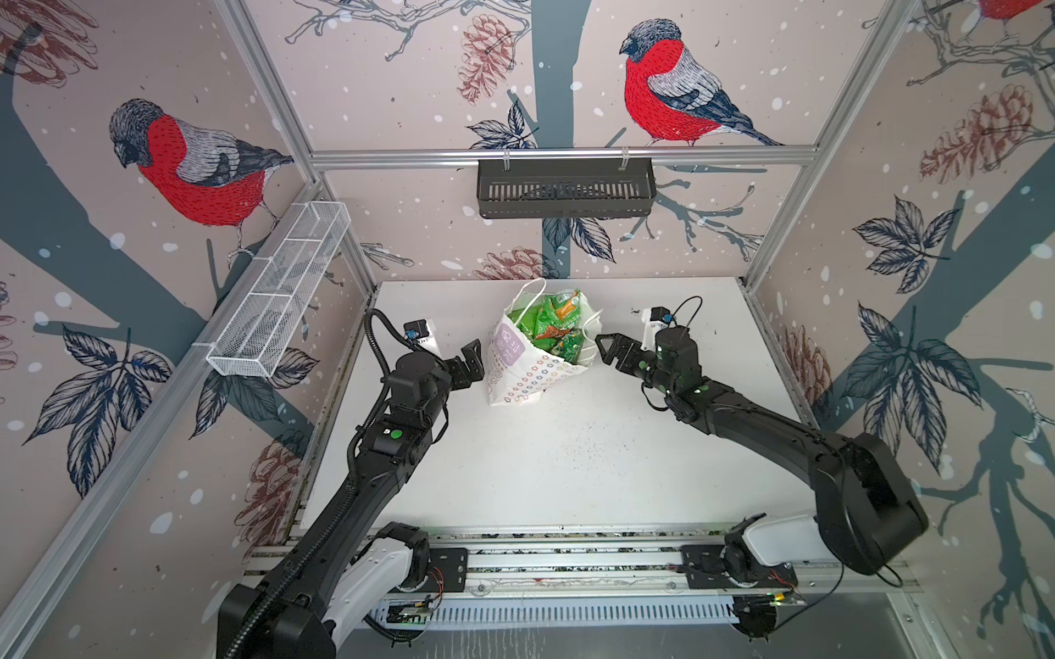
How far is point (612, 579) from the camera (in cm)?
73.7
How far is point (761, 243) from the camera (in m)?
1.161
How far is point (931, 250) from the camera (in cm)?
66.7
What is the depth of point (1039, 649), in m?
0.546
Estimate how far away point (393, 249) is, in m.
1.173
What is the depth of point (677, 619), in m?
0.701
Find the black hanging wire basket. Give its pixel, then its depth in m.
(534, 189), 1.076 m
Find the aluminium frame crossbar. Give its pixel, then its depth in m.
(324, 157), 0.935 m
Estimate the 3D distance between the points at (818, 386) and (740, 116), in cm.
66.5
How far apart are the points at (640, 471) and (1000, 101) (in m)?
0.829
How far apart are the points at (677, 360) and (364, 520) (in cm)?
52.3
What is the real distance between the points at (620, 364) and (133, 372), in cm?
75.0
